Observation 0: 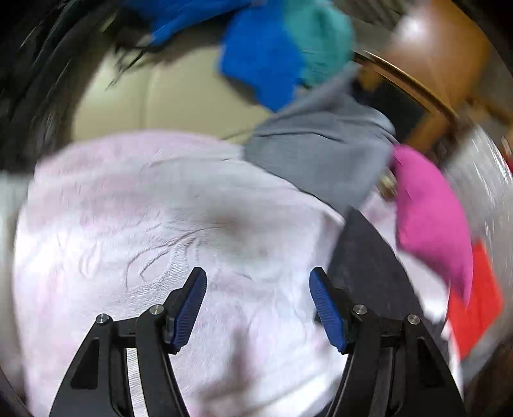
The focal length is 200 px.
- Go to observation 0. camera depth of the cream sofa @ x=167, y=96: 21 centimetres
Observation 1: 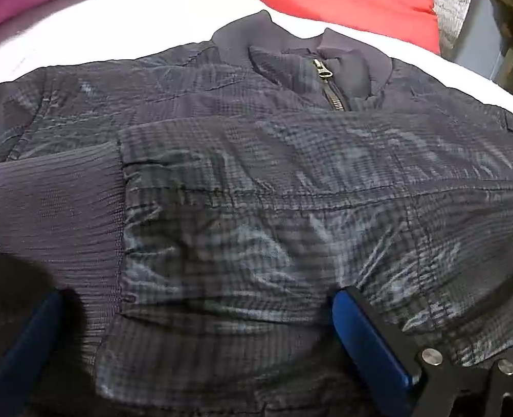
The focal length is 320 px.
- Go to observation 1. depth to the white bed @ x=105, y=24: 20 centimetres
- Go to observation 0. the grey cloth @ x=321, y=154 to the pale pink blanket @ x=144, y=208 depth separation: 15 centimetres
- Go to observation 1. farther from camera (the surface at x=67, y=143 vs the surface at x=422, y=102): The surface at x=422, y=102
